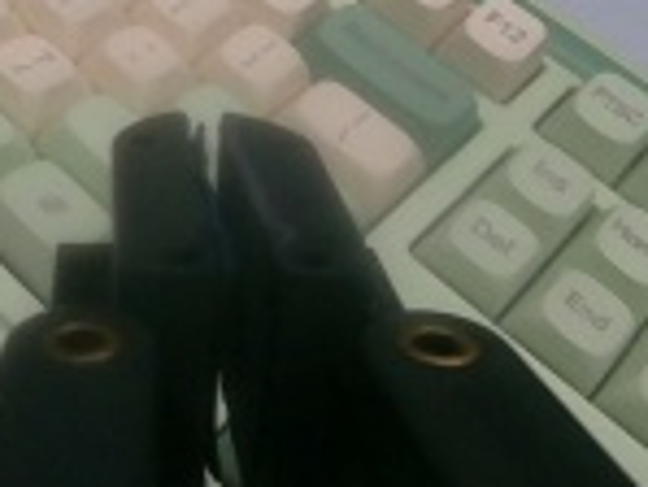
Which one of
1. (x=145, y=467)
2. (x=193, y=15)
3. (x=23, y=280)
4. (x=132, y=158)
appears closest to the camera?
(x=145, y=467)

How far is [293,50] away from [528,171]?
5.0 cm

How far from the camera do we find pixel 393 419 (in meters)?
0.070

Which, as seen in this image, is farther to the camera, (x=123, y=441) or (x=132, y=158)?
(x=132, y=158)

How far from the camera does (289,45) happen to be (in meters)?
0.189

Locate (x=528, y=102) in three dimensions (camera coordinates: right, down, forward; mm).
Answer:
(41, -30, 209)

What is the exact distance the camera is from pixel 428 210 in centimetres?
18.3

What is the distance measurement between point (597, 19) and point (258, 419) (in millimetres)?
245

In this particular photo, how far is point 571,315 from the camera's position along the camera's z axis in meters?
0.173

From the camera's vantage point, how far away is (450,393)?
0.071 m

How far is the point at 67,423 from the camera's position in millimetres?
63

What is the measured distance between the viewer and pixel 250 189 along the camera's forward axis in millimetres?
89

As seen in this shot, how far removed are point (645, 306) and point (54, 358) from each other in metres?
0.133

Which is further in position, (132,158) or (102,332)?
(132,158)

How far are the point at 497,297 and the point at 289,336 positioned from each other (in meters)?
0.101

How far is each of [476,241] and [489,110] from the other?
0.039 meters

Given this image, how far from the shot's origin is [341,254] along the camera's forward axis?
81mm

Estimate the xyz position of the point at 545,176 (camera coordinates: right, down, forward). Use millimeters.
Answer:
(40, -13, 186)

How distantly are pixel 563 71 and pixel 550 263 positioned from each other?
55 millimetres

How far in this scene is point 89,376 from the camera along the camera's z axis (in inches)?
2.64

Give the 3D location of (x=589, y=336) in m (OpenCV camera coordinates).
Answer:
(0.043, 0.015, 0.172)

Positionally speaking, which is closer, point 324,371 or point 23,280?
point 324,371

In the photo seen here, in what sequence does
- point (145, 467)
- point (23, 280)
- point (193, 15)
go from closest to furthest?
point (145, 467), point (23, 280), point (193, 15)
